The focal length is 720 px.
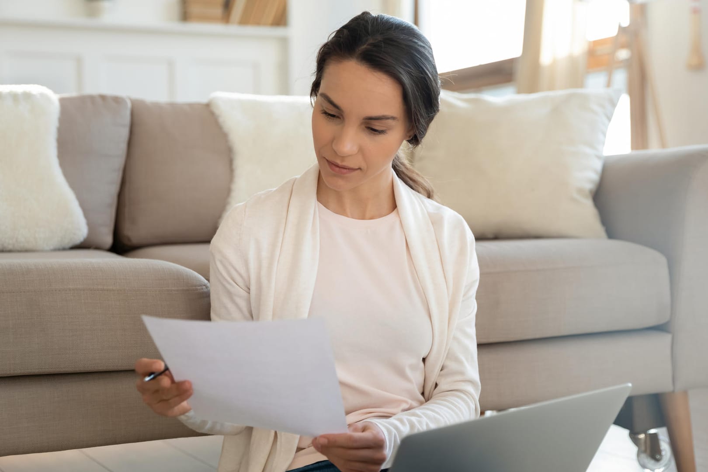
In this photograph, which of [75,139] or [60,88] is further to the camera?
[60,88]

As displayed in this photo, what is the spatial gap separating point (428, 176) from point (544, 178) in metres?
0.31

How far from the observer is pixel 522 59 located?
321 centimetres

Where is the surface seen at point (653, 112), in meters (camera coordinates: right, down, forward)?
(1.30, -0.54, 3.14)

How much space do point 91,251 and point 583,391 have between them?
1.19 m

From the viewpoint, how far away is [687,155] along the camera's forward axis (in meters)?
1.66

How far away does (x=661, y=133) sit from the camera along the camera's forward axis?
2.88 metres

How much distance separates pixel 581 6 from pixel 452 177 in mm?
1551

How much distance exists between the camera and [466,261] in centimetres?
105

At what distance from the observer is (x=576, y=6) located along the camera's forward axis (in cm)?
306

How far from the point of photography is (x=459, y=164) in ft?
6.40

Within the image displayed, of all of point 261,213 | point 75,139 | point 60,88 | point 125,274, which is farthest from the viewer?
point 60,88

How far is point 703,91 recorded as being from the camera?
289 cm

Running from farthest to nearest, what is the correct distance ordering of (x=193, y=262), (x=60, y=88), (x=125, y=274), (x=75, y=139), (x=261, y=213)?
(x=60, y=88)
(x=75, y=139)
(x=193, y=262)
(x=125, y=274)
(x=261, y=213)

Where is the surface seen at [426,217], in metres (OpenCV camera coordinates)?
(0.11, -0.03, 1.08)

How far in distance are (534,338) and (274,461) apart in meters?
0.79

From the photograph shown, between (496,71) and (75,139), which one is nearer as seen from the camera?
(75,139)

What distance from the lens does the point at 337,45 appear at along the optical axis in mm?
997

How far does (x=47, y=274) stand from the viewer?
1.16 meters

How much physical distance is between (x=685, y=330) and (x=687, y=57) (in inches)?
69.6

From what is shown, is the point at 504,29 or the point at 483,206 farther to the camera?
the point at 504,29

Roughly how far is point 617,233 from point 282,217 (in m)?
1.12

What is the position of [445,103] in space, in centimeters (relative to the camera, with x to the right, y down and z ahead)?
(26, -38, 204)
